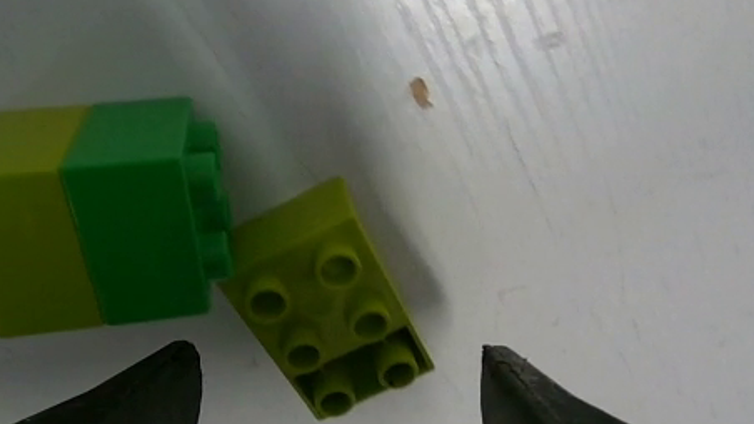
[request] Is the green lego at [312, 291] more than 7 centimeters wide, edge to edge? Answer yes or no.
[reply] no
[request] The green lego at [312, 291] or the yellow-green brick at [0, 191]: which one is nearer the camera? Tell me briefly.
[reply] The yellow-green brick, I think.
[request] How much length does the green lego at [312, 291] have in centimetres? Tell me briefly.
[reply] It measures roughly 4.8 centimeters.
